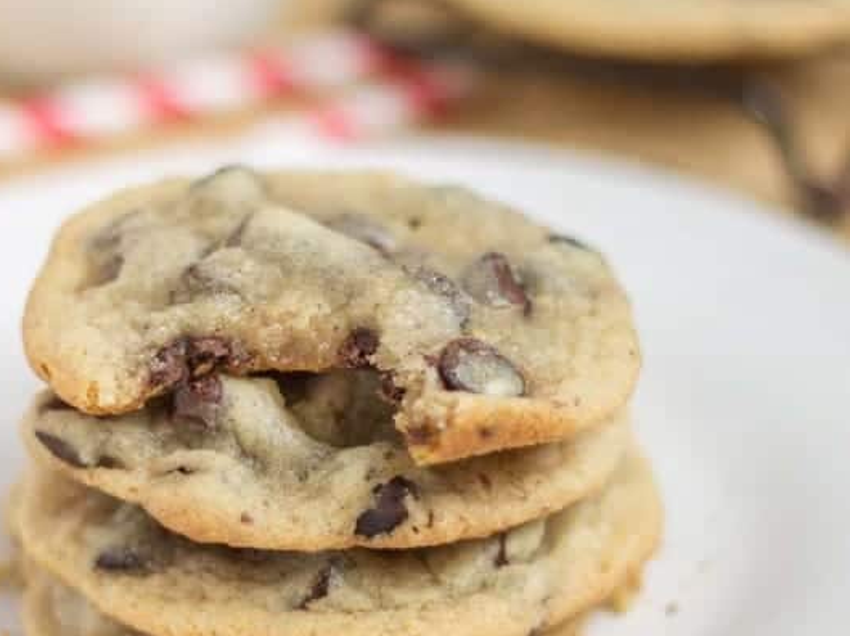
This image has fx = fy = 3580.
The distance between the lens and the top cookie near column 336, row 305 is 42 centimeters.
The chocolate chip cookie near column 344, row 585 is at a depth of 41 centimeters.
The Euclidean distance from the chocolate chip cookie near column 344, row 585 to point column 389, row 318 measures 3 centimeters.
The range from the camera to point column 473, row 408 is 40 centimeters.
The stack of chocolate chip cookie near column 323, row 453 lies at roughly 41 centimeters from the camera.
In this image, the depth of point column 442, row 289 is roughly 42 centimeters.
